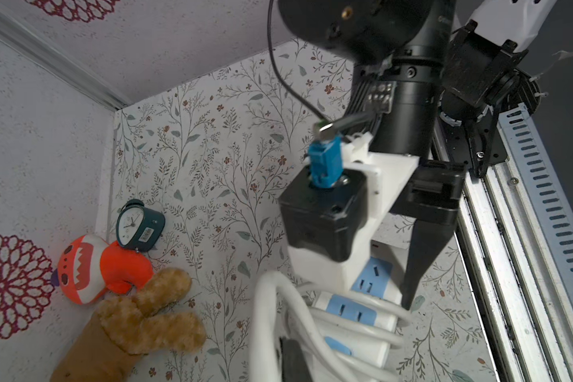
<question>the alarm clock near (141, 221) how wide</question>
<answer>9.5 cm.</answer>
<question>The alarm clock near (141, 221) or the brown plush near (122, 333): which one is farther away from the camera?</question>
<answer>The alarm clock.</answer>
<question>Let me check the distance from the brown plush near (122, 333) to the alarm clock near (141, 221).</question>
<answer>19.6 cm.</answer>
